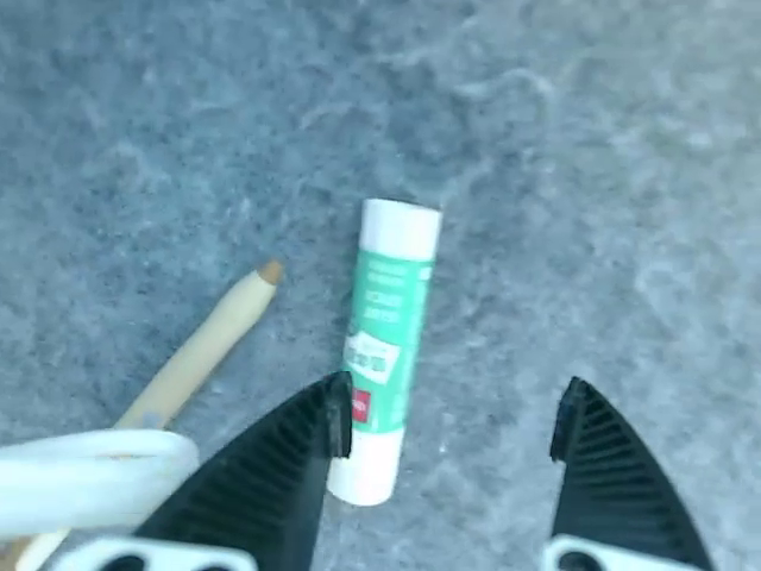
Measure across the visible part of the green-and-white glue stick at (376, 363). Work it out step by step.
Actual span ~ 8.3 cm
Edge pixels: (353, 503), (404, 203)
Span in pixels = sqrt((404 - 353)**2 + (503 - 203)**2) = 304 px
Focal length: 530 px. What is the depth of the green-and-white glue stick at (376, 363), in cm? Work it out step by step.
Depth = focal length * actual span / span in pixels = 530 * 8.3 / 304 = 14.5 cm
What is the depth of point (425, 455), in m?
0.159
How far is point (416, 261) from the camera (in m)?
0.131
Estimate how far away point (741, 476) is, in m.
0.158
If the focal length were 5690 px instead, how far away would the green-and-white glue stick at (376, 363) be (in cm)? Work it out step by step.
Depth = focal length * actual span / span in pixels = 5690 * 8.3 / 304 = 155.4 cm
